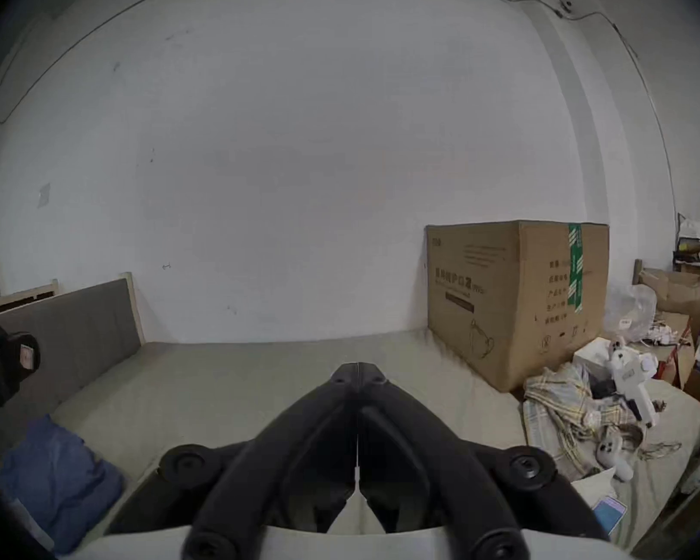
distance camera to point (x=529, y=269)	52 centimeters.
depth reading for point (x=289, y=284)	106 centimeters.
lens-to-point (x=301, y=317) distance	109 centimeters.
